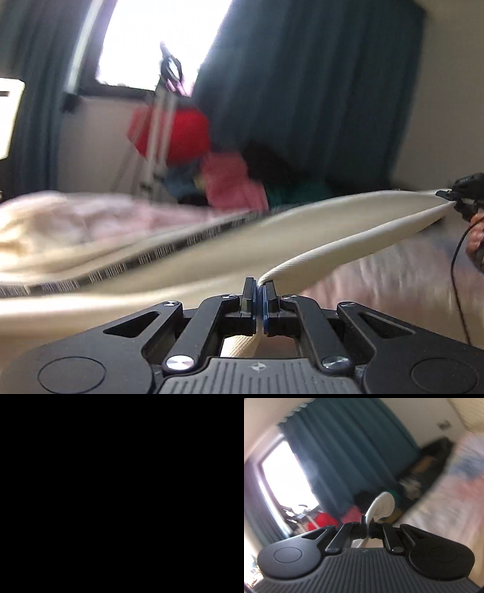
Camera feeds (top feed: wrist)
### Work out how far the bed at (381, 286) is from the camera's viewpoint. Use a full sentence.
The bed at (381, 286) is at a depth of 0.4 m.

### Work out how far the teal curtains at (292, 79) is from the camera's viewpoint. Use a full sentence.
The teal curtains at (292, 79) is at a depth of 1.5 m.

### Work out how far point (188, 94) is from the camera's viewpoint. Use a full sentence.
Point (188, 94) is at a depth of 1.4 m.

